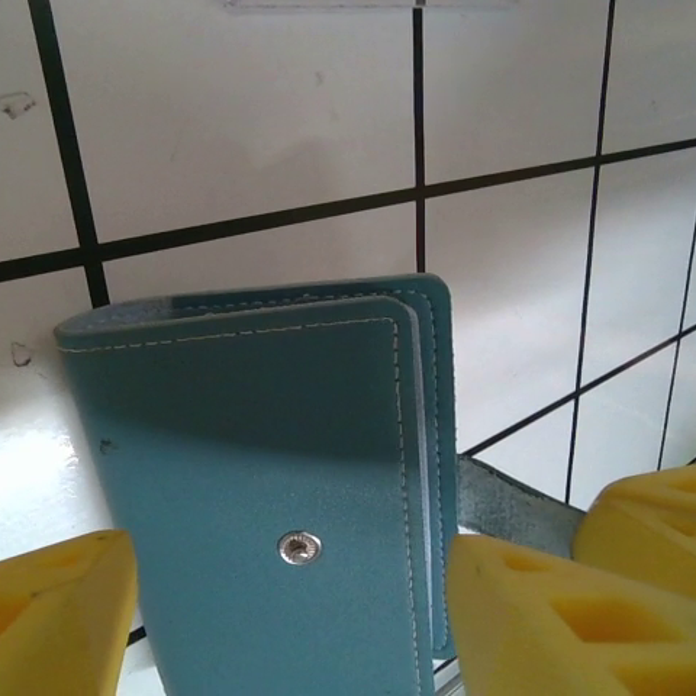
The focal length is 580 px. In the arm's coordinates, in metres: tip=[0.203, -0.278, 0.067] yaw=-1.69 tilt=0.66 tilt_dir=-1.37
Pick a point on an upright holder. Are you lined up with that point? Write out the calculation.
Upright holder: at (271, 466)
Spot straight below the gripper: (215, 498)
Gap right in the image ~ 0.009 m
Gap up in the image ~ 0.007 m
Image right, in the arm's axes = (cos(yaw), sin(yaw)) = (cos(-1.69), sin(-1.69)) = (-0.119, -0.993)
Image up, in the arm's axes = (-sin(yaw), cos(yaw)) = (0.993, -0.119)
Move = gap right * image right + gap up * image up = 0.009 * (-0.119, -0.993) + 0.007 * (0.993, -0.119) = (0.006, -0.010) m
Goal = tip + move = (0.203, -0.278) + (0.006, -0.010) = (0.209, -0.288) m
Distance to move = sqrt(0.006**2 + (-0.010)**2) = 0.012 m
Lined up (within 0.02 m)? 0.012 < 0.02, so yes
